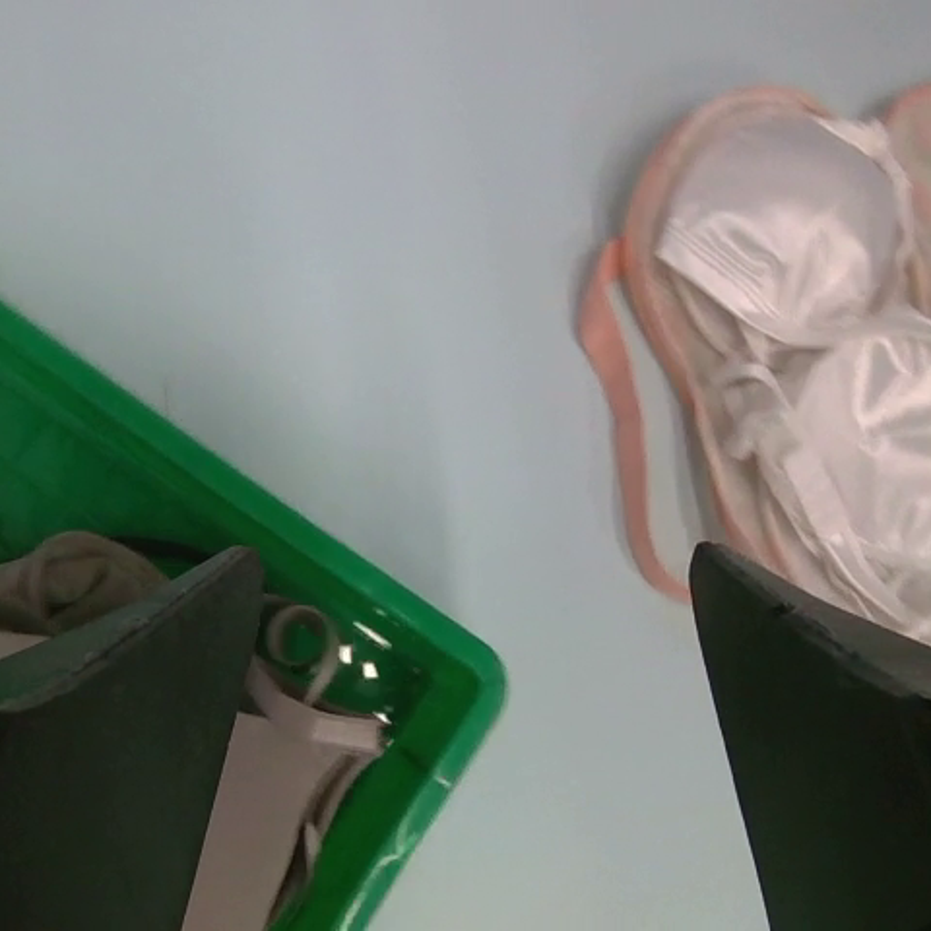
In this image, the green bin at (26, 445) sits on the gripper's left.
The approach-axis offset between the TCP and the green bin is 4.8 inches.
